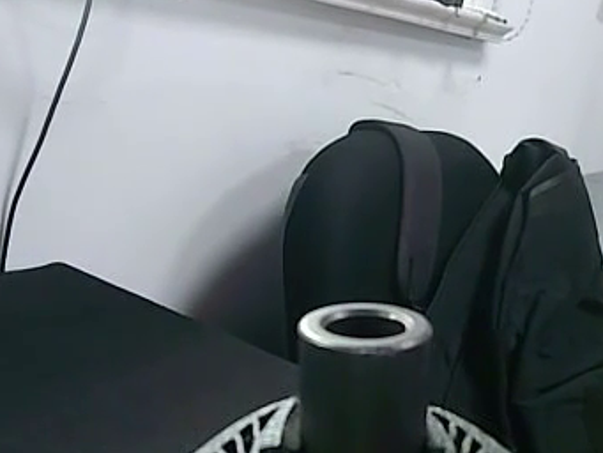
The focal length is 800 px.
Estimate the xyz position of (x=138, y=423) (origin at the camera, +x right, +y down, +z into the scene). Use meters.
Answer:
(-0.095, 0.116, 0.476)

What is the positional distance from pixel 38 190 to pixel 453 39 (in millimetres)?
664

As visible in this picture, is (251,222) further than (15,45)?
Yes

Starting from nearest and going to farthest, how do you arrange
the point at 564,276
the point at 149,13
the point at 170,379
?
the point at 170,379 → the point at 149,13 → the point at 564,276

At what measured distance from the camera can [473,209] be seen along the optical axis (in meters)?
0.873

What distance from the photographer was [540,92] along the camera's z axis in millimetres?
1427

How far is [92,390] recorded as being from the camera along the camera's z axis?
506mm

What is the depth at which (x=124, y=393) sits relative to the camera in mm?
508

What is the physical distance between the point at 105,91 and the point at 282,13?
0.738 ft

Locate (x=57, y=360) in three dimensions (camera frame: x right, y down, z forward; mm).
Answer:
(-158, 88, 538)

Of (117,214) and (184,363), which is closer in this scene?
(184,363)

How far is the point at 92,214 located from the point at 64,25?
0.521 feet

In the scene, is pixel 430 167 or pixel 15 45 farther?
pixel 430 167

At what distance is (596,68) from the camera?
1.626 meters

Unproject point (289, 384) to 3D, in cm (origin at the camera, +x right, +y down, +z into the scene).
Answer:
(-0.9, 10.8, 54.4)

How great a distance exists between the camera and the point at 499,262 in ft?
2.798

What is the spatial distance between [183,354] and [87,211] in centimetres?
20.3

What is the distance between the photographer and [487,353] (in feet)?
2.830

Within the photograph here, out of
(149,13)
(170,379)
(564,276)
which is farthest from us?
(564,276)

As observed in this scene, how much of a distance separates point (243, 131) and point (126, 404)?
1.322 ft

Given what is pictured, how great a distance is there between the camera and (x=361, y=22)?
94.3 centimetres

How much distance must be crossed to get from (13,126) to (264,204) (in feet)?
1.027

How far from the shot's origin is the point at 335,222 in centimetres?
76.6
